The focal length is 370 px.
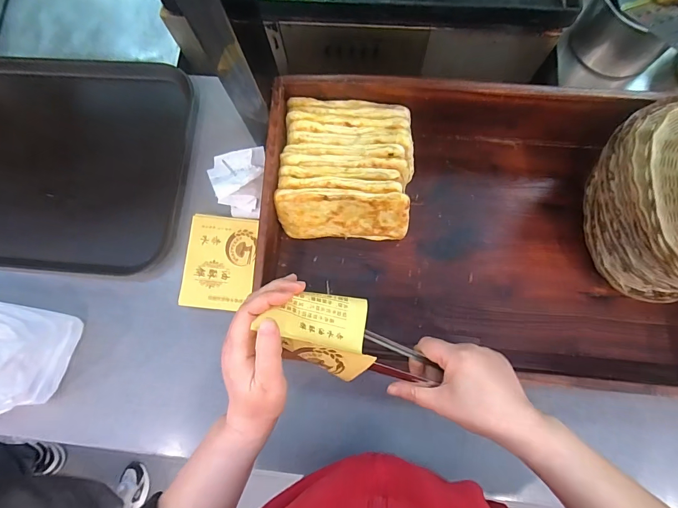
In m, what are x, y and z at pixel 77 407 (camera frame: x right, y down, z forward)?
(-0.387, 0.228, 0.545)

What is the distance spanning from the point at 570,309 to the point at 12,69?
0.966 m

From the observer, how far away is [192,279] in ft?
1.746

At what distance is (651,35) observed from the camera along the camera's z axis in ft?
1.639

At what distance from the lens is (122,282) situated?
1.845ft

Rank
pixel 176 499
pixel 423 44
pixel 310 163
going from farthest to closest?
pixel 423 44 > pixel 310 163 > pixel 176 499

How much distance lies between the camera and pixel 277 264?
543 millimetres

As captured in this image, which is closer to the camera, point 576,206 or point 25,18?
point 576,206

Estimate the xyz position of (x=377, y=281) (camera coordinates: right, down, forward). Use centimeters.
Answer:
(5.6, 4.0, 53.6)

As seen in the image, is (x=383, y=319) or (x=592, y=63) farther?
(x=592, y=63)

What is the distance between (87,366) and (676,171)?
78.7 centimetres

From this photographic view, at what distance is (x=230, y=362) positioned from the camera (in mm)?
295

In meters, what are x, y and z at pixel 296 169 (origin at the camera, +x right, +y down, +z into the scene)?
(-0.058, -0.114, 0.495)

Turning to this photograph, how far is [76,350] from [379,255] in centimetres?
46.4

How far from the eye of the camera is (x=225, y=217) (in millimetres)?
553

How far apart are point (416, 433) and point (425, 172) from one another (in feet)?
1.251

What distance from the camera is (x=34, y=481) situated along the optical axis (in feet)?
2.715

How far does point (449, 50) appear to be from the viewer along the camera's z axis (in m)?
0.575

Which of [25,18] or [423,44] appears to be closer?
[423,44]

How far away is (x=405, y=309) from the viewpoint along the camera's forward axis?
1.733 ft

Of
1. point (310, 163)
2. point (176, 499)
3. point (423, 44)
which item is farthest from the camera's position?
point (423, 44)

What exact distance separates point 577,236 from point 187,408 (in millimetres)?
616

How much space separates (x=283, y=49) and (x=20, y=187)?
18.26 inches
